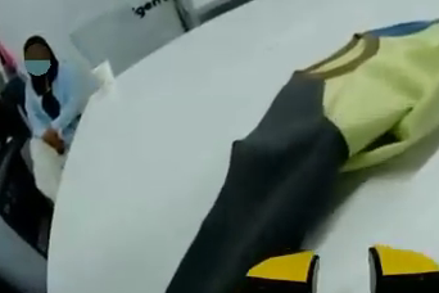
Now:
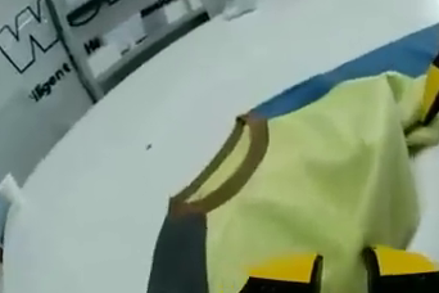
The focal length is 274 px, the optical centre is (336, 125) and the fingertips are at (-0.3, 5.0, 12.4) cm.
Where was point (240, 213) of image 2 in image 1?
[349, 85]
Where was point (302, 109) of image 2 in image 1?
[406, 36]
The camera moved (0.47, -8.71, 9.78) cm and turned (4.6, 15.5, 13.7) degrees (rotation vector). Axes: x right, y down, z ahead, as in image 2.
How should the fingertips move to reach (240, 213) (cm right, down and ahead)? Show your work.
In image 1: (349, 85)
Lens distortion: too large to triangulate
Estimated depth ≈ 17.0 cm
Right of the camera ≈ -6.5 cm
Down from the camera ≈ 5.9 cm
From the fingertips = (right, down, depth) − fingertips = (-6.5, 5.9, 17.0) − (-0.3, 5.0, 12.4) = (-6.2, 0.9, 4.6) cm
Between the fingers? no
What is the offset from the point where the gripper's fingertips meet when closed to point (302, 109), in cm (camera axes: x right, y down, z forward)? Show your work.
In image 1: (406, 36)
Lens distortion: too large to triangulate
Estimated depth ≈ 27.5 cm
Right of the camera = (x − centre x) × depth / focal length = (302 − 336) × 27.5 / 274 = -3.4 cm
Down from the camera = (y − centre y) × depth / focal length = (109 − 125) × 27.5 / 274 = -1.6 cm
From the fingertips = (right, down, depth) − fingertips = (-3.4, -1.6, 27.5) − (-0.3, 5.0, 12.4) = (-3.1, -6.6, 15.1) cm
Between the fingers? no
